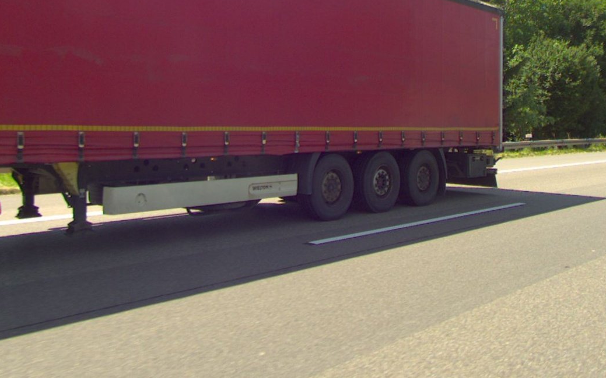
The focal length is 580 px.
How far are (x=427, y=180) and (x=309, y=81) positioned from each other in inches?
148

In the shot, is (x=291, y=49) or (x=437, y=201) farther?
(x=437, y=201)

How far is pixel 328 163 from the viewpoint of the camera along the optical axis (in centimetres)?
893

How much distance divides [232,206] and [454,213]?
154 inches

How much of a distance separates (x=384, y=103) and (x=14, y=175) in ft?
19.6

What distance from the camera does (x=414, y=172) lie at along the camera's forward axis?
430 inches

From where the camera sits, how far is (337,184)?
9295 millimetres

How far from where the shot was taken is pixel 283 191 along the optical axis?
8387mm

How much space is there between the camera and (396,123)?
33.2ft

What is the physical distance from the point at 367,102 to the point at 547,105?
31.6 metres

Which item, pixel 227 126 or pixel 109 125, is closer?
pixel 109 125

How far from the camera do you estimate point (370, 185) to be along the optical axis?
1006 centimetres

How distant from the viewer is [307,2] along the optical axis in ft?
27.5

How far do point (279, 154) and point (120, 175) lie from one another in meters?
2.79

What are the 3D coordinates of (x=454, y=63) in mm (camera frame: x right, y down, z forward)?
(2941, -2362, 11404)

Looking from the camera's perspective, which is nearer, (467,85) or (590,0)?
(467,85)

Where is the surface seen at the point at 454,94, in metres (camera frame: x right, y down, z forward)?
(2.93, -1.80, 11.49)

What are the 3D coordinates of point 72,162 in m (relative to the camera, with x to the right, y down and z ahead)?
(-2.64, -0.29, 6.44)

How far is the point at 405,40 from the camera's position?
10.2 m

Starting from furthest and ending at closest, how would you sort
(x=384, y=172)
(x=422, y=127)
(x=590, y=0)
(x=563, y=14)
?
(x=590, y=0) → (x=563, y=14) → (x=422, y=127) → (x=384, y=172)

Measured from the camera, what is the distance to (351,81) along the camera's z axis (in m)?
9.19

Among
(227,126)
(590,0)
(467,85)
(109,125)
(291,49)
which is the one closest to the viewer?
(109,125)

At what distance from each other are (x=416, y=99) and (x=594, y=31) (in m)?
44.4
